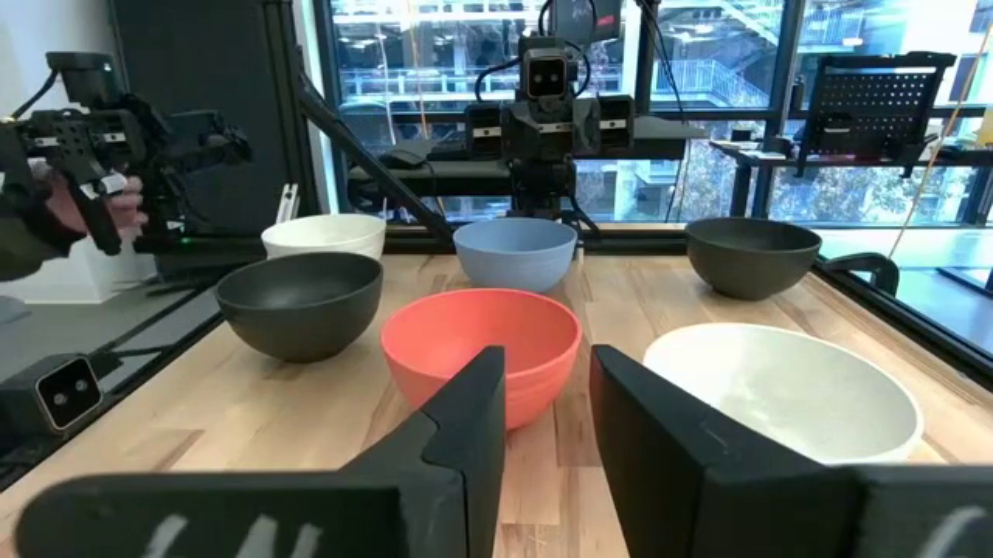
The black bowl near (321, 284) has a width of 130 millimetres.
